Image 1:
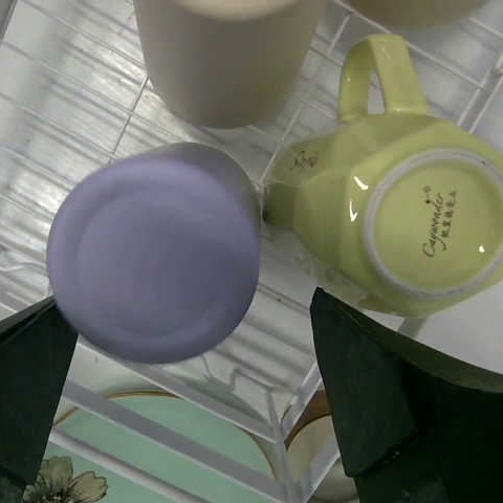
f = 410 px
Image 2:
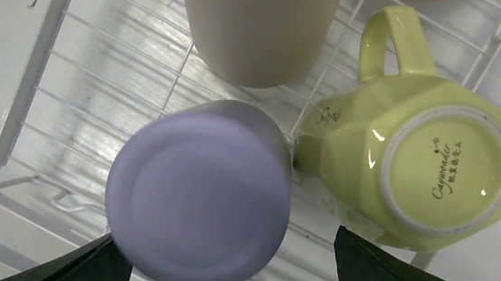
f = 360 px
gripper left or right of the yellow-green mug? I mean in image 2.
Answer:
left
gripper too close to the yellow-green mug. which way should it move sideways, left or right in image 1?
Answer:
left
